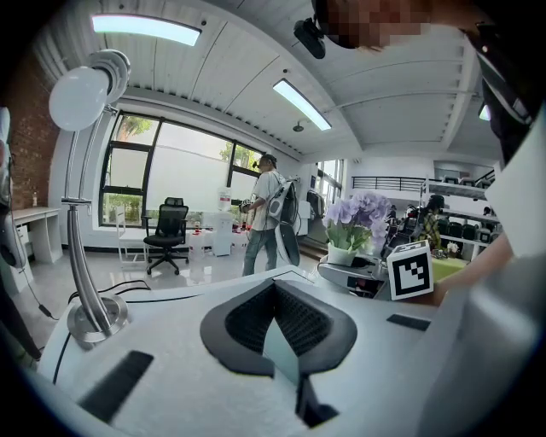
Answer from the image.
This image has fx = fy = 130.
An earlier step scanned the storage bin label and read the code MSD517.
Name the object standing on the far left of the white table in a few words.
A silver and white lamp

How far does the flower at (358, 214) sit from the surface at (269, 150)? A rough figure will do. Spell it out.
three hundred fifty-four centimetres

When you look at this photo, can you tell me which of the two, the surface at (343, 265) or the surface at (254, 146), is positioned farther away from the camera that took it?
the surface at (254, 146)

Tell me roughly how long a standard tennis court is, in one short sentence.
A standard tennis court is about 23.8 metres long.

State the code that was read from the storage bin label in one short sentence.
The code read from the storage bin label was MSD517.

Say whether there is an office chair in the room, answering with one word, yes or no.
Yes

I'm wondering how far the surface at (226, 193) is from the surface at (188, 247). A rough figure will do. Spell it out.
one hundred fifteen centimetres

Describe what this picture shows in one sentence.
A fisheye view over a white table shows a black gripper, a potted purple flower, a desk lamp and a cube with a black-and-white marker, with people in a bright workspace.

